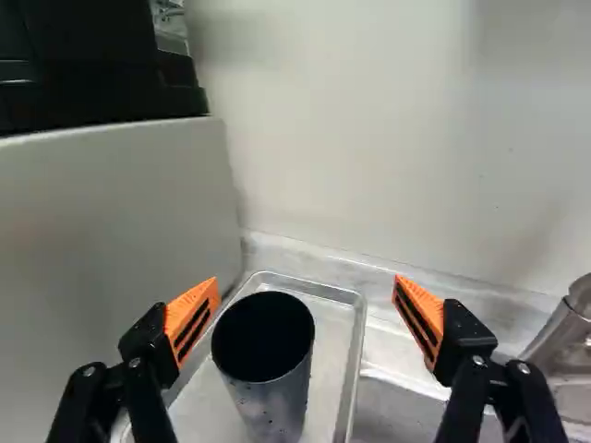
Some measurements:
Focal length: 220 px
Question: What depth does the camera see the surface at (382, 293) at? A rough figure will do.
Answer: The range from the camera to the surface at (382, 293) is 41 cm.

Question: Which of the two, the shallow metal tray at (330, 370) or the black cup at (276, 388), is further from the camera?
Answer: Of the shallow metal tray at (330, 370) and the black cup at (276, 388), the one sitting further away is the shallow metal tray.

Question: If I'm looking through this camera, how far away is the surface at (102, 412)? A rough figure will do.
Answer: The surface at (102, 412) sits 10 cm from the camera.

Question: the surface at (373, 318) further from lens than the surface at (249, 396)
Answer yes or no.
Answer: Yes.

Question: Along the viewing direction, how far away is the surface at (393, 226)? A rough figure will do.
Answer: From the lens, the surface at (393, 226) is about 37 cm away.

